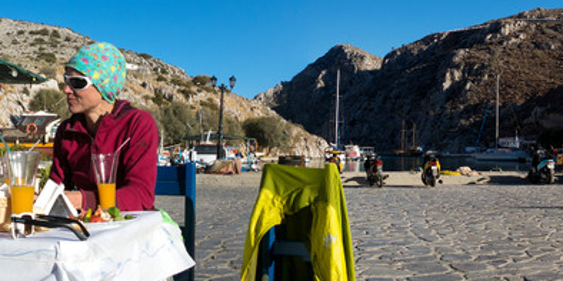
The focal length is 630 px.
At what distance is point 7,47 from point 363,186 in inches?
1985

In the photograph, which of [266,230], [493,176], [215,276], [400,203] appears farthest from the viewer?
[493,176]

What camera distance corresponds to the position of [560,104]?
7539 cm

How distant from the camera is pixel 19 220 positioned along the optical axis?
1812 millimetres

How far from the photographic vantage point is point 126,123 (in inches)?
116

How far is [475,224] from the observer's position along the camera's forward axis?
9849mm

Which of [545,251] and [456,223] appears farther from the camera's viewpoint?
[456,223]

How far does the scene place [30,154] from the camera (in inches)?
76.0

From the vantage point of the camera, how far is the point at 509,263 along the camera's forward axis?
6.40m

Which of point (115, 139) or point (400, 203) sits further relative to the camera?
point (400, 203)

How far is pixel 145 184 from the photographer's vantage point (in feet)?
8.98

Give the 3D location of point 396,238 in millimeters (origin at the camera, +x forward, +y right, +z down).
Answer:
(8157, 1433, 1230)

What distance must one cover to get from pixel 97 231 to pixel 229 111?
6380cm

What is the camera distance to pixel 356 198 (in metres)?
15.3

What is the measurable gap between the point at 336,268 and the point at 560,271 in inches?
168

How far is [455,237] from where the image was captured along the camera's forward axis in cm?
832

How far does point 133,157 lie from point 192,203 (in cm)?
33

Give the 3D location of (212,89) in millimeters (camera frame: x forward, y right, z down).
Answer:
(72081, -8007, -5928)

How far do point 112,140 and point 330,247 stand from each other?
117cm

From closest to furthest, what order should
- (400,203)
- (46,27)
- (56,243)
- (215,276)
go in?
(56,243)
(215,276)
(400,203)
(46,27)

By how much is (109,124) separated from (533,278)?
4.16 meters

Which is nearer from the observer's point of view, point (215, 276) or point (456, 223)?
point (215, 276)

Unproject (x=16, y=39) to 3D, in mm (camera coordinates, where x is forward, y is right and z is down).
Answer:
(63729, -27654, -10552)
